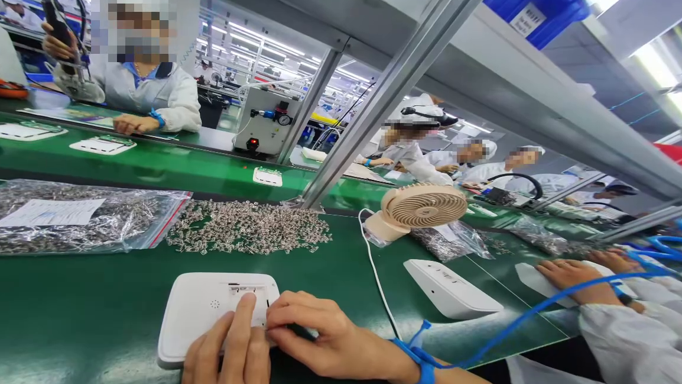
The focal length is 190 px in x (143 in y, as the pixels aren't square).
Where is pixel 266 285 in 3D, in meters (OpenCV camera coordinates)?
(-0.094, 0.162, 0.226)

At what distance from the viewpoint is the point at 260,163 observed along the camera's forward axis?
0.700 metres

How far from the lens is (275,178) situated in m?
0.567

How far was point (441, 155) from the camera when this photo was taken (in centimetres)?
205.6

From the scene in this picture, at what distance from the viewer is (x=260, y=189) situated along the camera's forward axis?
0.769 meters

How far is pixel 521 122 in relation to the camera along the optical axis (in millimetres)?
997

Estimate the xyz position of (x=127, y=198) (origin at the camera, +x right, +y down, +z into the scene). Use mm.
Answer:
(-352, 13, 227)

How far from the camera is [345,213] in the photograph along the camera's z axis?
57.5 cm

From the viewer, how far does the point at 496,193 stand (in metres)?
1.920

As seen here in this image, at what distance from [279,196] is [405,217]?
53.1 cm

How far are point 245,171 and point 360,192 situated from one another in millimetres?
1014

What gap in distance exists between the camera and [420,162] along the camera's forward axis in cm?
149.5

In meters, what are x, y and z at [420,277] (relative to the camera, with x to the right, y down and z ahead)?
(0.140, 0.215, 0.417)

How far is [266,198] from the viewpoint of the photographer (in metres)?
0.806
